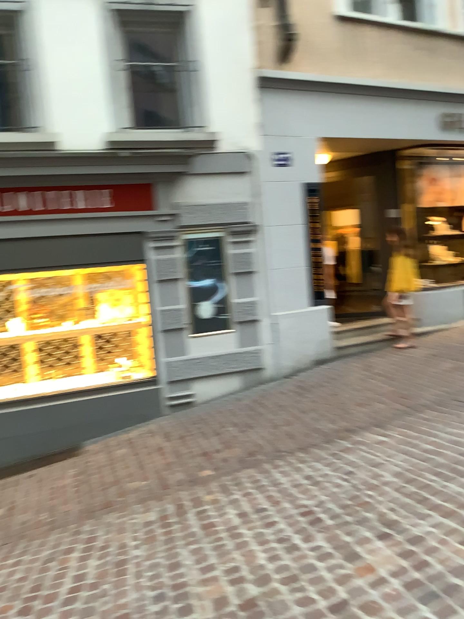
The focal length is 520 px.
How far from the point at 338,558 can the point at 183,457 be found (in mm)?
1917

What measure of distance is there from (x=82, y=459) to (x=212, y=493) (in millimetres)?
1501

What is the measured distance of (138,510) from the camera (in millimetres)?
3525

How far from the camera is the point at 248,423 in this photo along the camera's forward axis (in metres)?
4.62

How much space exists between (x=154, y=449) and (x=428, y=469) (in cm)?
222

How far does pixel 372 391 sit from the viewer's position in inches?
194

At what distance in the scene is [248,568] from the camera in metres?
2.56

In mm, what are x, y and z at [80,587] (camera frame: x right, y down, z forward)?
(-801, 1509, 2729)

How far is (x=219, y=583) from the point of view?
2.51m

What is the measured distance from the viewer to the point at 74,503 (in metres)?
3.86

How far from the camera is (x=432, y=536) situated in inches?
99.8

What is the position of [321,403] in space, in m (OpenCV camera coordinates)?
(0.84, 0.93, 4.76)

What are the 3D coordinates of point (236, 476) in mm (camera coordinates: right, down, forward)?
(43, 1254, 3721)

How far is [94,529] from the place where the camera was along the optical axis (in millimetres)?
3396

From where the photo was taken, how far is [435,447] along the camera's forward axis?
11.4 ft
